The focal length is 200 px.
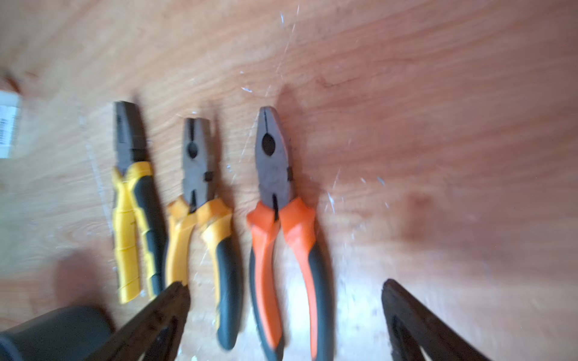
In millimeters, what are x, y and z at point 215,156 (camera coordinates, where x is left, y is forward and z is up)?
(52, 158, 14)

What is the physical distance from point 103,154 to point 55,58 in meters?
0.13

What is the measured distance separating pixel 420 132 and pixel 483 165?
0.03m

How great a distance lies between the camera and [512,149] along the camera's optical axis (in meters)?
0.09

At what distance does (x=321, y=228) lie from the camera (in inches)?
5.15

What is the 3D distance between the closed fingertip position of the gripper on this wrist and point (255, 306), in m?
0.05

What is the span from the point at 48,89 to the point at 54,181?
0.350 feet

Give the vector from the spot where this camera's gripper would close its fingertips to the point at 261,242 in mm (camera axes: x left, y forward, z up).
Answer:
(14, 31, 12)

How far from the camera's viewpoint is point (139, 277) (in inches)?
8.04

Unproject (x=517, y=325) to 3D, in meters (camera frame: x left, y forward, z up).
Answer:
(-0.113, 0.098, -0.067)

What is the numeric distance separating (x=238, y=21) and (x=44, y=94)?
0.944 feet

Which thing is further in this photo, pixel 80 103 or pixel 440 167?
pixel 80 103

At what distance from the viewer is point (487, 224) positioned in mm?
99

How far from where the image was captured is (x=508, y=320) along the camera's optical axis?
0.10 metres

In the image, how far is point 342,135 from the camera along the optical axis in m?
0.12

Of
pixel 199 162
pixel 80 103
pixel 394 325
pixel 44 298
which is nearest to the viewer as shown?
pixel 394 325

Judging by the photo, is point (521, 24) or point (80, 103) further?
point (80, 103)

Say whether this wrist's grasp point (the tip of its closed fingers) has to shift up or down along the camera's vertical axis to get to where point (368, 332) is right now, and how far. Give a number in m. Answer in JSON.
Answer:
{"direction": "down", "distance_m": 0.039}

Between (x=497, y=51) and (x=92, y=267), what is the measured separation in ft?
1.28

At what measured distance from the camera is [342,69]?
118mm

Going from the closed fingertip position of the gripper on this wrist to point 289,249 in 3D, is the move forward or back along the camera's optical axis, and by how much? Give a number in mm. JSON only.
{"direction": "forward", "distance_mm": 46}

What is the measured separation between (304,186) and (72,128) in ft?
0.93

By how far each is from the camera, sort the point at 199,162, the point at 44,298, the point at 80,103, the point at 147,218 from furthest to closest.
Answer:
the point at 44,298, the point at 80,103, the point at 147,218, the point at 199,162

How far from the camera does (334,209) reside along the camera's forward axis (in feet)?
0.42

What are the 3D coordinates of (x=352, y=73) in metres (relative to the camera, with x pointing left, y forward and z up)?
(-0.040, 0.116, 0.055)

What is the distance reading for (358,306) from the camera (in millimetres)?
126
